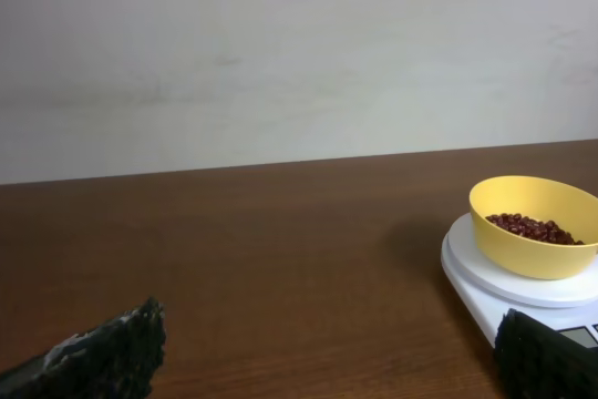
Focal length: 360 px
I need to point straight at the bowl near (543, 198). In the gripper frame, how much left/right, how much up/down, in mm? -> right 212; down 87
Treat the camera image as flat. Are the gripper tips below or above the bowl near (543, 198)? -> Below.
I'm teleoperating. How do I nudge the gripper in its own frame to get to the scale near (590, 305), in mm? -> right 213; down 137; forward 158
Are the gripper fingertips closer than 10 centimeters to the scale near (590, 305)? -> No.
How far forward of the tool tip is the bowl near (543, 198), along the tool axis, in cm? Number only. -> 25.9
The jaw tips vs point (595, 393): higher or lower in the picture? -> Higher.
